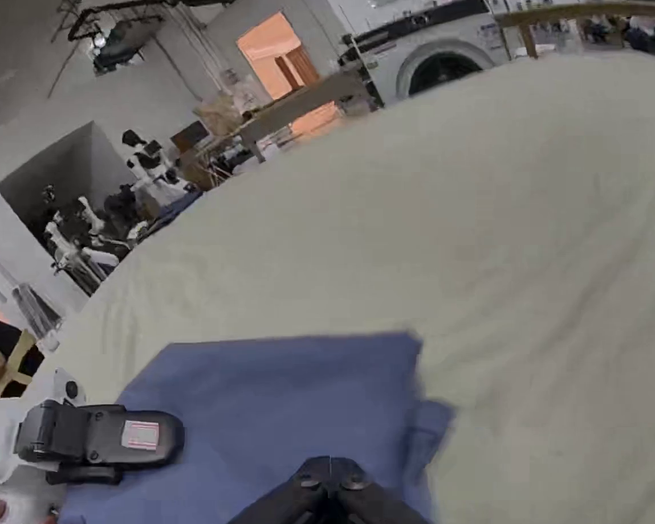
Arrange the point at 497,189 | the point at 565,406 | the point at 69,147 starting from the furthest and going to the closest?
the point at 69,147 → the point at 497,189 → the point at 565,406

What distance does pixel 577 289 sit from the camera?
0.513ft

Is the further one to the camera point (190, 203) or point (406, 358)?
point (190, 203)

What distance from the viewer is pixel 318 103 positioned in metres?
1.565

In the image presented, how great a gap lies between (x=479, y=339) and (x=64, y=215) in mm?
3626

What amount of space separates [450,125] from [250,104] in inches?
257.40

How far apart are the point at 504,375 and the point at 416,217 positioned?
0.639 feet

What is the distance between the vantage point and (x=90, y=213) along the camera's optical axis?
2823 mm

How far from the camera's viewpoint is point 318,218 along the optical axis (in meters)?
0.420

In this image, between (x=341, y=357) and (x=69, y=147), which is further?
(x=69, y=147)

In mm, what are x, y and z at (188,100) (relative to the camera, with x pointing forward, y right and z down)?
(5588, -2659, -3263)

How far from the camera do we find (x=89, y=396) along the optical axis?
0.374 meters

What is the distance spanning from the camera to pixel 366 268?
0.278 metres

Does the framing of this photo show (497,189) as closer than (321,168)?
Yes

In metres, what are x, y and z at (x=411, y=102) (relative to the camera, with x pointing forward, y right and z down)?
(0.816, 0.224, -0.446)

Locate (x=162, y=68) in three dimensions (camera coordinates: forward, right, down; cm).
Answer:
(517.4, -314.8, -392.7)

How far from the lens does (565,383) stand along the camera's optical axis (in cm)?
11.6

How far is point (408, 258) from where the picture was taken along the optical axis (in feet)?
0.855

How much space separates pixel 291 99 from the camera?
4.851 feet

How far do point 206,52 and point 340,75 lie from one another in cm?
560.7

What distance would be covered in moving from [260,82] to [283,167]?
248.79 inches

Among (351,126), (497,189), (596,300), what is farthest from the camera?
(351,126)

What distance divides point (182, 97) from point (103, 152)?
1951 millimetres
